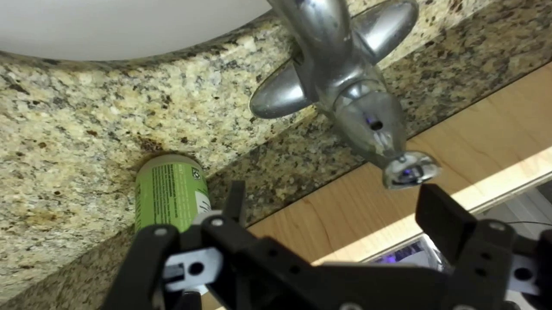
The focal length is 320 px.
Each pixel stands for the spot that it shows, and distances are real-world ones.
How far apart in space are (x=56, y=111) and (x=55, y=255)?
0.739ft

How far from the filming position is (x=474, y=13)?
0.276m

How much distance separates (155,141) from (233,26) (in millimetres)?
123

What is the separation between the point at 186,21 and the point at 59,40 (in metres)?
0.088

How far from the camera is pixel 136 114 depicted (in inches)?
10.26

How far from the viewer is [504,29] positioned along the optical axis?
0.258m

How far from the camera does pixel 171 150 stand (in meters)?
0.301

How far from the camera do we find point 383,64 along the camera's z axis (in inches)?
11.46

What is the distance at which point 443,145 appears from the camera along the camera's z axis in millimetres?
239

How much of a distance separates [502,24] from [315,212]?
219 mm

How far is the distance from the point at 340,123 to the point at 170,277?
6.07 inches

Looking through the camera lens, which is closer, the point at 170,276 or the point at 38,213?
the point at 170,276

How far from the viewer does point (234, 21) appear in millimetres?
243

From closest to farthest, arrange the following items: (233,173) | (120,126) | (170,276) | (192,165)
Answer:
(170,276)
(120,126)
(192,165)
(233,173)

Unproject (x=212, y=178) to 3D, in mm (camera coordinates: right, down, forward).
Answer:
(-67, 24, 339)

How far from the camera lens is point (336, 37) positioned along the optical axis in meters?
0.171

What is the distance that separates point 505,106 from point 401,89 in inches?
3.03

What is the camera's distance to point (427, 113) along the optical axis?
256 mm

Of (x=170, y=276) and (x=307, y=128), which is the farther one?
(x=307, y=128)

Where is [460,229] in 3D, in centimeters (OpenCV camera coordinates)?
(7.4, 2.9, 12.6)

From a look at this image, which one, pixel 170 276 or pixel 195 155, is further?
pixel 195 155

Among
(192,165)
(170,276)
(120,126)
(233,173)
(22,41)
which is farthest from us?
(233,173)

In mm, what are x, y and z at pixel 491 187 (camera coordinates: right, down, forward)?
(148, 22, 217)
